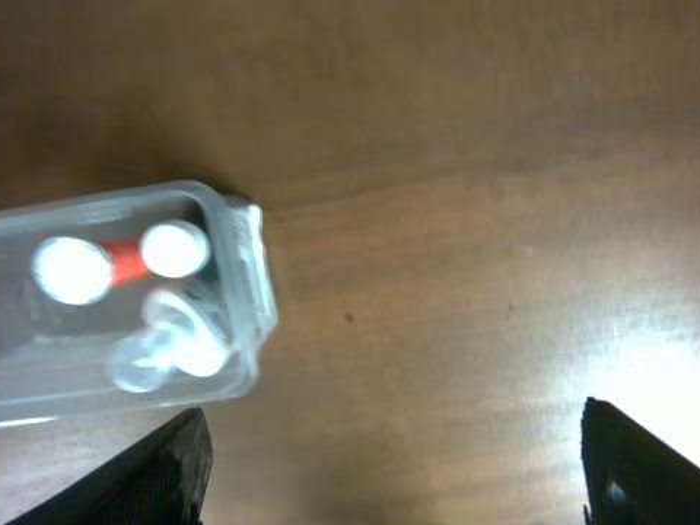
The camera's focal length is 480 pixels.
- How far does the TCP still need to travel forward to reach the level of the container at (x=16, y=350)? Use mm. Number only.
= 262
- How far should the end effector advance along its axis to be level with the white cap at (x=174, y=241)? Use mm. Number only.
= 166
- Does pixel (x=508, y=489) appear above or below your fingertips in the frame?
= below
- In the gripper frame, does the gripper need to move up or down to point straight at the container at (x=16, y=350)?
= down
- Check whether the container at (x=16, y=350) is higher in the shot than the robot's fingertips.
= yes
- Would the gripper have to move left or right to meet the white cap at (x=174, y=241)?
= left
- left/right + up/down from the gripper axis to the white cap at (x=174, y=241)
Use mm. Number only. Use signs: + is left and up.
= 111, -26
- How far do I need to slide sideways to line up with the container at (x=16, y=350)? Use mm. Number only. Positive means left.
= 312
